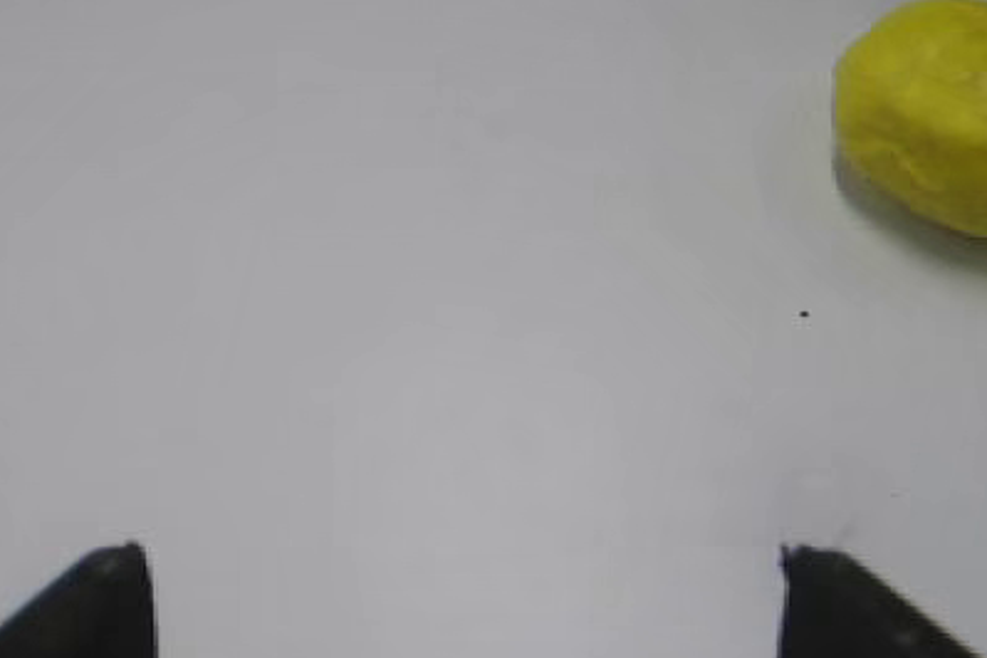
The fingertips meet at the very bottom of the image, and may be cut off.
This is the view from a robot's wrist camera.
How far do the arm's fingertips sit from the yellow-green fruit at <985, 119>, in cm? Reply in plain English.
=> Measured at the fingertips, my distance to the yellow-green fruit at <985, 119> is 27.2 centimetres.
